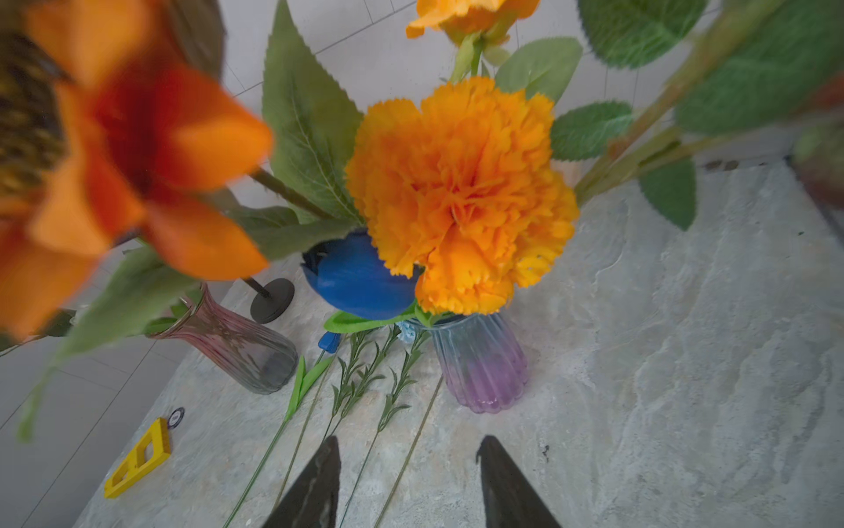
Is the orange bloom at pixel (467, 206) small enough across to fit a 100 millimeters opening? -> yes
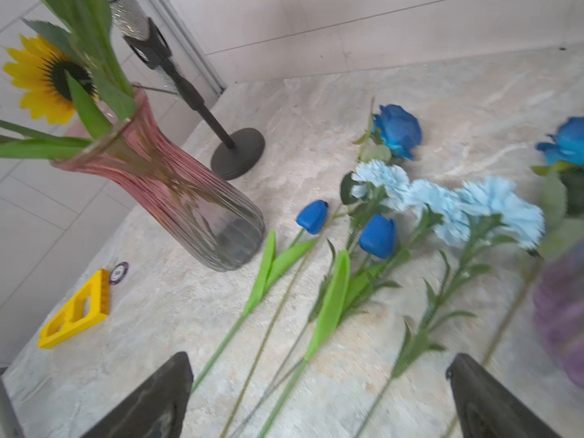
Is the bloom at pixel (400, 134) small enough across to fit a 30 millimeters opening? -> no
